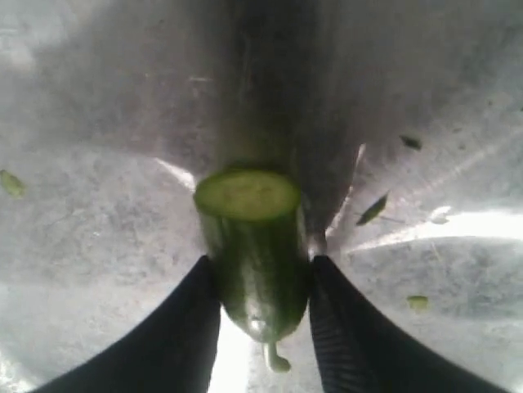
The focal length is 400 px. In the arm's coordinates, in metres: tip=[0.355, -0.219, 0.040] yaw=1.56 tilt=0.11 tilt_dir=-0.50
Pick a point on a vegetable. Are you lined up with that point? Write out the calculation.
Vegetable: pixel (249, 237)
Where the gripper would land: (265, 285)
Error right in the picture ≈ -0.003 m
Error up in the picture ≈ 0.028 m
Picture right, in the arm's axes = (cos(yaw), sin(yaw)) = (cos(1.56), sin(1.56)) = (0.011, 1.000)
Picture up, in the arm's axes = (-sin(yaw), cos(yaw)) = (-1.000, 0.011)
Move = error right × picture right + error up × picture up = -0.003 × (0.011, 1.000) + 0.028 × (-1.000, 0.011) = (-0.028, -0.003) m
Target = tip + move = (0.355, -0.219) + (-0.028, -0.003) = (0.327, -0.222) m
Distance to move = √((-0.028)² + (-0.003)²) = 0.028 m
Lined up (within 0.02 m)? 0.028 ≥ 0.02, so no
